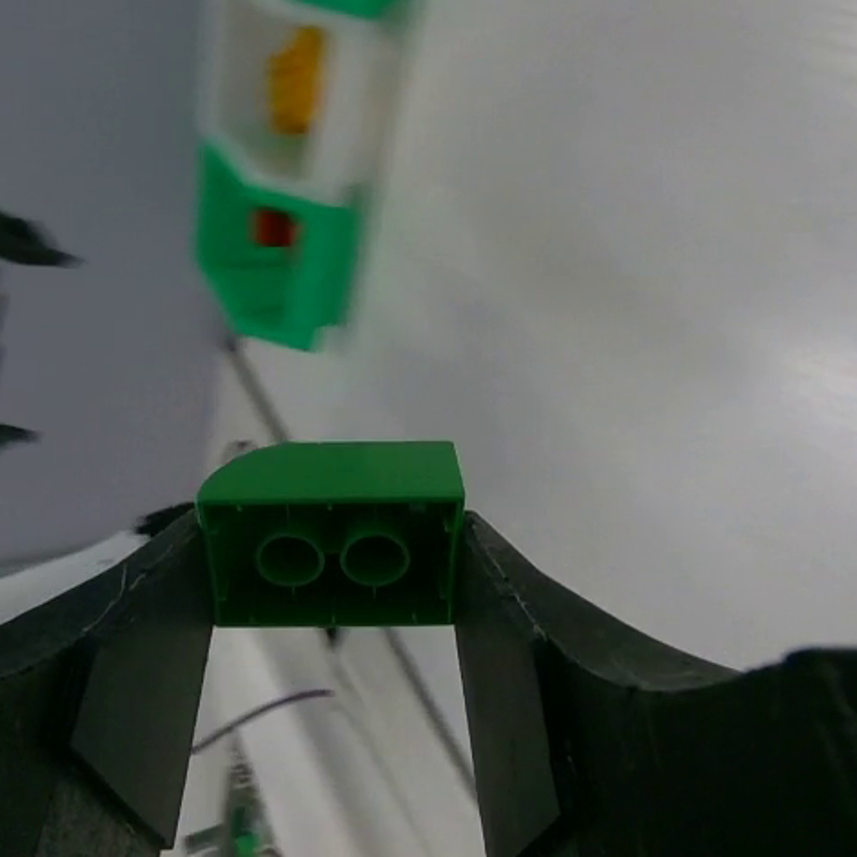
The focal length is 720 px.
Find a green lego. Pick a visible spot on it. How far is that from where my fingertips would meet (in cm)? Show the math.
Where the fingertips would meet: at (335, 520), depth ≈ 14.9 cm
Green lego: at (333, 534), depth ≈ 13.4 cm
Forward = object depth - fingertip depth = 13.4 - 14.9 = -1.5 cm
Right of the fingertips ≈ 0.0 cm
Down from the fingertips ≈ 0.1 cm
Distance = sqrt(forward^2 + right^2 + down^2) = sqrt((-1.5)^2 + 0.0^2 + 0.1^2) = 1.5 cm
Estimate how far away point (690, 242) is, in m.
0.289
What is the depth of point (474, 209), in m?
0.418
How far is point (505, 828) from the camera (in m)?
0.082
